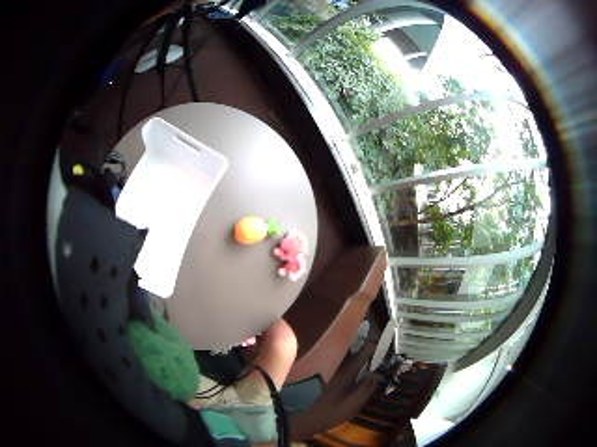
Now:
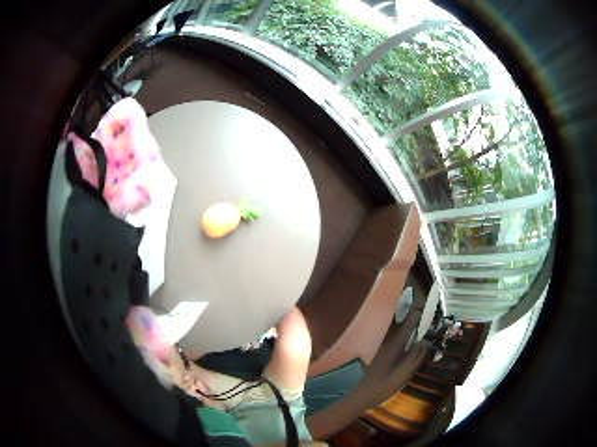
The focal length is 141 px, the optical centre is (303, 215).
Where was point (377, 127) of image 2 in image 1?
[366, 174]
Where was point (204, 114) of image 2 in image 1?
[249, 129]
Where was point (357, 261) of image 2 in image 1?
[328, 288]
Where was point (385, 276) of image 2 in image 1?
[351, 304]
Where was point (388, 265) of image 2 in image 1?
[356, 295]
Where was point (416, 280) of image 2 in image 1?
[374, 315]
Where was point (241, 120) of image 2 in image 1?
[278, 148]
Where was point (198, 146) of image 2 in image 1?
[240, 158]
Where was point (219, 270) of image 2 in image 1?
[232, 274]
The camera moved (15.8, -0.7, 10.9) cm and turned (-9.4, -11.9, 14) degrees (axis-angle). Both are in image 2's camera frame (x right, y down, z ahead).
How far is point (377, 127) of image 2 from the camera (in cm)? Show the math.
Same point in image 1: (366, 174)
Lens distortion: too large to triangulate
Estimated depth: about 112.9 cm
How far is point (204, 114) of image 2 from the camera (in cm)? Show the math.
Same point in image 1: (249, 129)
Lens distortion: too large to triangulate
Estimated depth: about 37.0 cm
